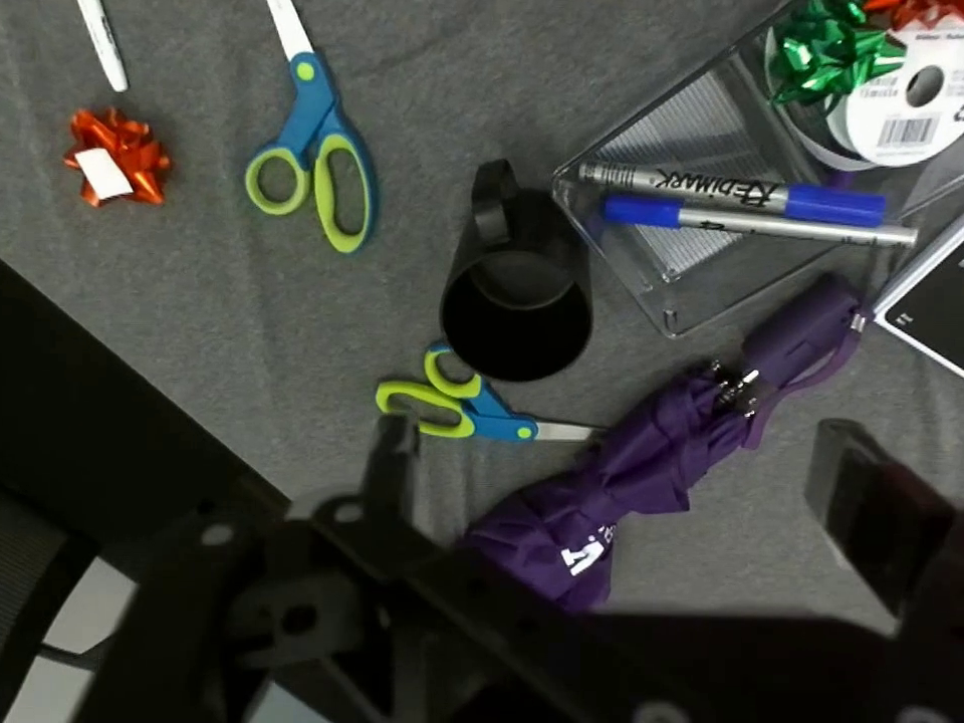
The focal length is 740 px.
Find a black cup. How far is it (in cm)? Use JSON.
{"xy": [517, 292], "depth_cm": 46.1}
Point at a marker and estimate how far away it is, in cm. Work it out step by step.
Location: (798, 202)
Edges: (579, 174), (884, 212)
Apparent size = √((884 - 579)² + (212 - 174)²) = 307 px
Real size ≈ 16.2 cm
Distance = focal length × real size / apparent size = 740 × 16.2 / 307 = 39.0 cm
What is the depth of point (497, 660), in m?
0.08
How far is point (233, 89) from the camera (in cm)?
44.4
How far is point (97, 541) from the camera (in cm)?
114.2
